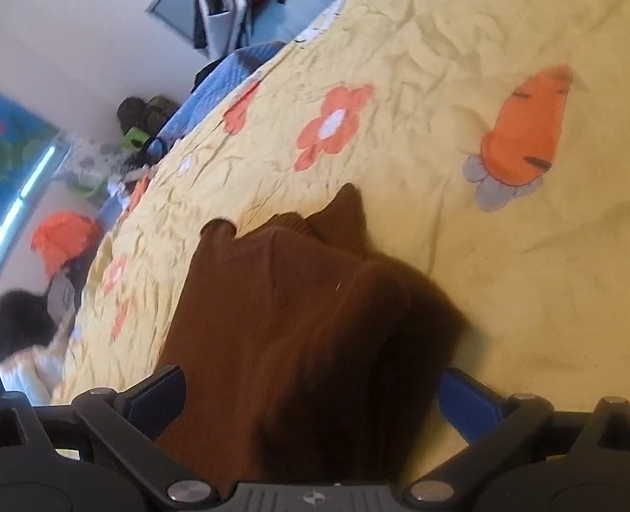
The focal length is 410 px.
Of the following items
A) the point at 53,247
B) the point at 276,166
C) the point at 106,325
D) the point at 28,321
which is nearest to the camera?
the point at 276,166

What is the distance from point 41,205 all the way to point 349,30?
8.149 feet

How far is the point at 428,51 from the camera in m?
0.286

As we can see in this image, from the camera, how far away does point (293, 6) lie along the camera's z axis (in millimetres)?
1625

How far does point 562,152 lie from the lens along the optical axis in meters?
0.159

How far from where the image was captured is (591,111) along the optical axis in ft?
0.502

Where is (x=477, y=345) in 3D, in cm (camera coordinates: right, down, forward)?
(6.4, 3.5, 15.2)

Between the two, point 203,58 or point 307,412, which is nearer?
point 307,412

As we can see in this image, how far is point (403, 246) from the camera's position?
210 millimetres

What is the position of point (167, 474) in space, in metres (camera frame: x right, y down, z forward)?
(-0.025, 0.037, 0.060)

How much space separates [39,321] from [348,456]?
3.939 feet

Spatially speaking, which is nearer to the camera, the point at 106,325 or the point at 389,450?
the point at 389,450

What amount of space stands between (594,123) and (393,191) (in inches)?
4.81

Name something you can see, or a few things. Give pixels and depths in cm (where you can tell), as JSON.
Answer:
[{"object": "bed", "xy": [623, 246], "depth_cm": 12.0}, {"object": "brown garment", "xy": [296, 324]}]

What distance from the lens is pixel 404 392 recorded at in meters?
0.145

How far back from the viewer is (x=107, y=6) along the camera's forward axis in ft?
6.970

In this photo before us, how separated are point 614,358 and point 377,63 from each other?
0.313 meters

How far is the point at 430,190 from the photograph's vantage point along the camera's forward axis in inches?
8.46
